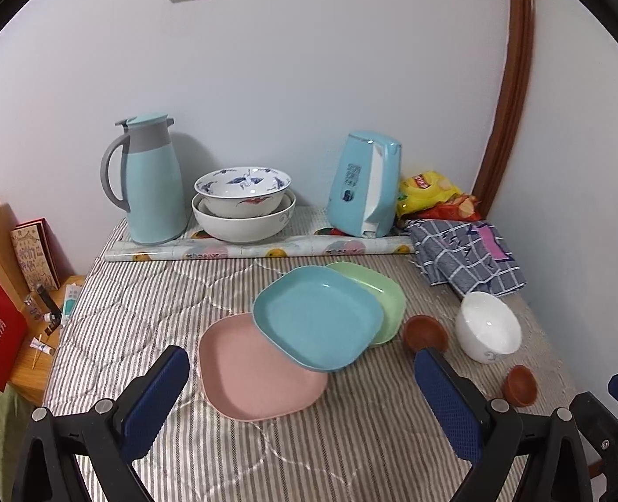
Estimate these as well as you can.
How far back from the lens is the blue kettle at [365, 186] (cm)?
48.8
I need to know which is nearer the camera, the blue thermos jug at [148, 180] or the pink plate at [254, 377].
pink plate
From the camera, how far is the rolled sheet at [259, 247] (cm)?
46.8
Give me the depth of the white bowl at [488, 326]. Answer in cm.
36.7
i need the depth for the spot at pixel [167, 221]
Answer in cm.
46.3
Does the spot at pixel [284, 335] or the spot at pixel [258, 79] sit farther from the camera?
spot at pixel [258, 79]
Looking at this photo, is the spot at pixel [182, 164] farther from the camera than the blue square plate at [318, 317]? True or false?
true
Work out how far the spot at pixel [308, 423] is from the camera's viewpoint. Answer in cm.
25.8
